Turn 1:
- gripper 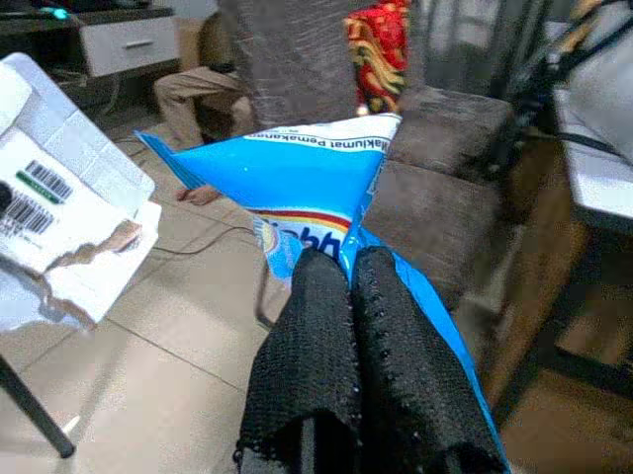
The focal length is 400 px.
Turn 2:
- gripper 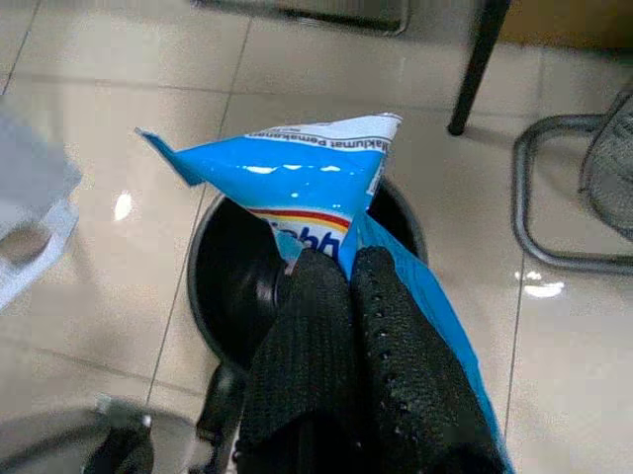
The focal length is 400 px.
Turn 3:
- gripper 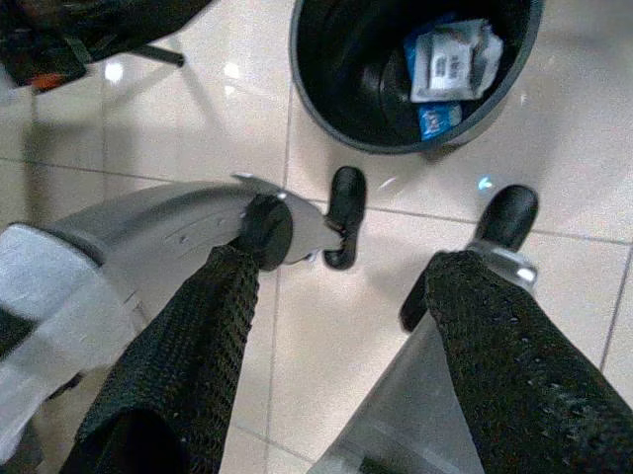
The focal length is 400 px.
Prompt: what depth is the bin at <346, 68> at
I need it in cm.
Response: 58.2

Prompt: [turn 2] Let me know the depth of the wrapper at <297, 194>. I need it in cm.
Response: 9.6

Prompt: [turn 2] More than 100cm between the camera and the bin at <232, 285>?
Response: no

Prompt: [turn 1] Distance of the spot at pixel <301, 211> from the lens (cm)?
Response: 10.1

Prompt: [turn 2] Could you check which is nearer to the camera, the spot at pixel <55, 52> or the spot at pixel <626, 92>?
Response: spot at pixel <626, 92>

